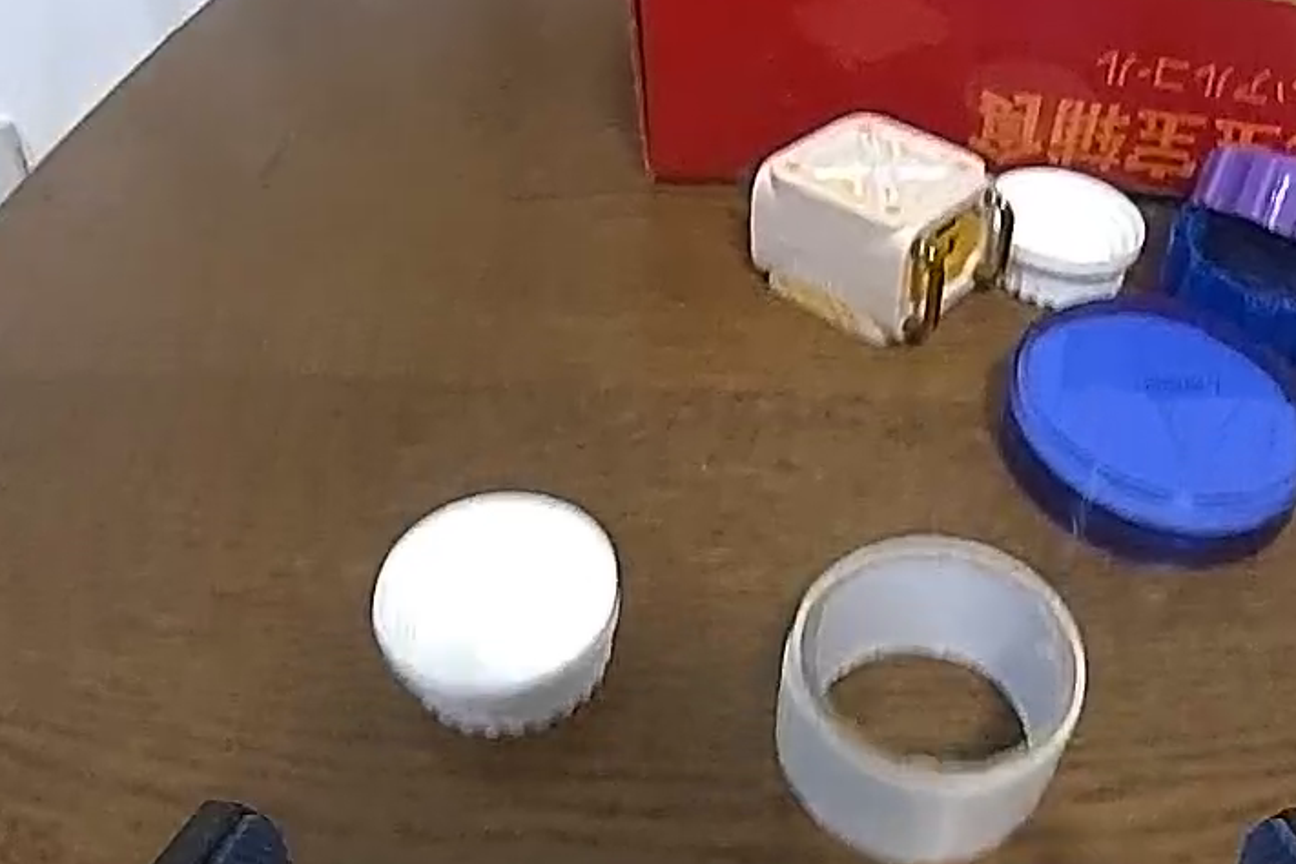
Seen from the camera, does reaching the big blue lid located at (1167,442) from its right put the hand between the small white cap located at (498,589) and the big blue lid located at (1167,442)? No
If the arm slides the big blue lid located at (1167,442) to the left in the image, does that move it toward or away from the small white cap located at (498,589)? Toward
